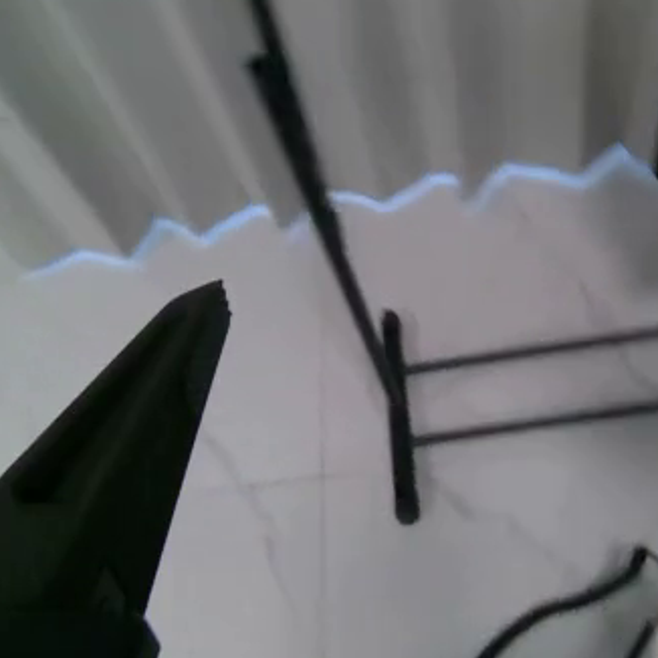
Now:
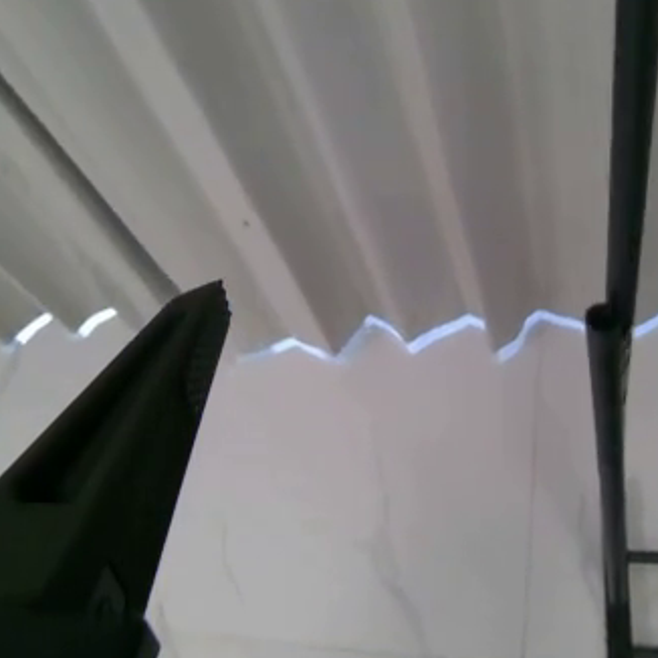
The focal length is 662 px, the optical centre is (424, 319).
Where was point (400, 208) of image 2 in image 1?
[159, 92]
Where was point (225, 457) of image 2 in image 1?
[25, 363]
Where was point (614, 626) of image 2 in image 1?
[396, 427]
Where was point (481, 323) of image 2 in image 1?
[265, 210]
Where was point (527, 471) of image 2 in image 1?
[316, 323]
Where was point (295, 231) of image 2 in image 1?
[58, 124]
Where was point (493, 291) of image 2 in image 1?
[269, 177]
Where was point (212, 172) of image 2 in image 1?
out of view
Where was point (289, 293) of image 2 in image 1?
[66, 193]
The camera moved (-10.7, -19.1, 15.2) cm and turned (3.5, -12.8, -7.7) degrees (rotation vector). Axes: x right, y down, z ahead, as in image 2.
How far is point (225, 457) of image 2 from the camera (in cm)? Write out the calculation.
Same point in image 1: (25, 363)
Lens distortion: small
Without the rotation = (25, 363) rotated by (-3.5, 12.8, 7.7) degrees = (200, 358)
Parallax in y = 358 − 457 = -99 px
Pixels from centre = 358 − 319 = 39 px
Depth = (focal length × move down − pixels from centre × move ahead) / parallax = (662 × (-19.1) − 39 × 15.2) / (-99) = (-12644.2 − 592.8) / (-99) = -13237 / (-99) = 133.7 cm
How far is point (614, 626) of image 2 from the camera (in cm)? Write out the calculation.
Same point in image 1: (396, 427)
Lens distortion: small
Without the rotation = (396, 427) rotated by (-3.5, 12.8, 7.7) degrees = (528, 476)
Parallax in y = 476 − 626 = -150 px
Pixels from centre = 476 − 319 = 157 px
Depth = (focal length × move down − pixels from centre × move ahead) / parallax = (662 × (-19.1) − 157 × 15.2) / (-150) = (-12644.2 − 2386.4) / (-150) = -15030.6 / (-150) = 100.2 cm
